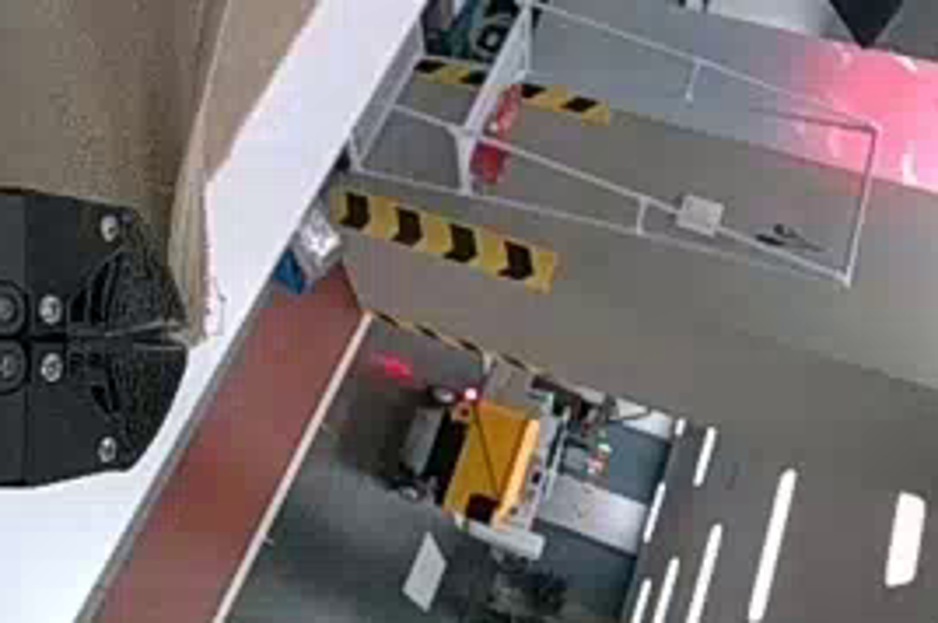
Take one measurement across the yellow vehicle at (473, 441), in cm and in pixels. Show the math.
Physical size ≈ 70.1 cm
Opposite edges: (449, 507), (488, 403)
Apparent size = √((488 − 449)² + (507 − 403)²) = 111 px
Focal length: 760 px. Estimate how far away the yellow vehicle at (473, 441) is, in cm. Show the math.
Depth = focal length × physical size / apparent size = 760 × 70.1 / 111 = 480.0 cm
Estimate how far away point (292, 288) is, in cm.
241.0
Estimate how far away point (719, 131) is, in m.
2.511
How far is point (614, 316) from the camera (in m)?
2.377
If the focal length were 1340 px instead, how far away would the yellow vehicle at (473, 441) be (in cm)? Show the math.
Depth = focal length × physical size / apparent size = 1340 × 70.1 / 111 = 846.3 cm
